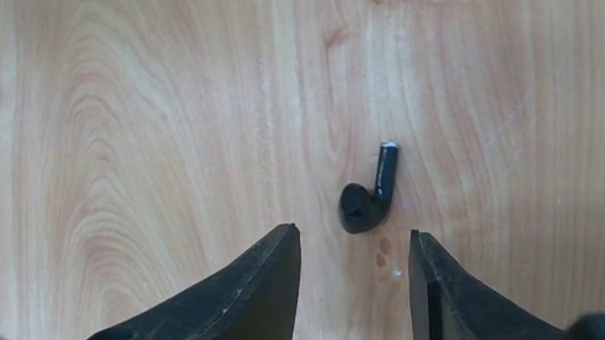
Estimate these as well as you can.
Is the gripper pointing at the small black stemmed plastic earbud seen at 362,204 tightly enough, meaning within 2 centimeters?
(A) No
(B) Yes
B

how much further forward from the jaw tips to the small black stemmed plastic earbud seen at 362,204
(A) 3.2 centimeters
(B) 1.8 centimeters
B

